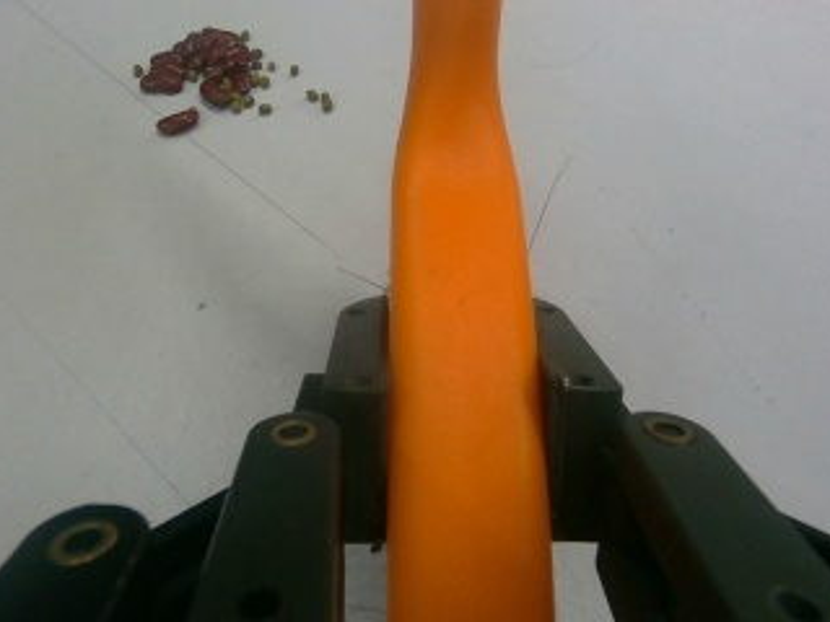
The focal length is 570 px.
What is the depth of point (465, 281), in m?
0.09
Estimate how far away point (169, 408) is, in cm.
17.8
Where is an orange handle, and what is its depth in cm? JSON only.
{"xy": [470, 571], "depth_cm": 7.2}
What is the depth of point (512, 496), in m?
0.08
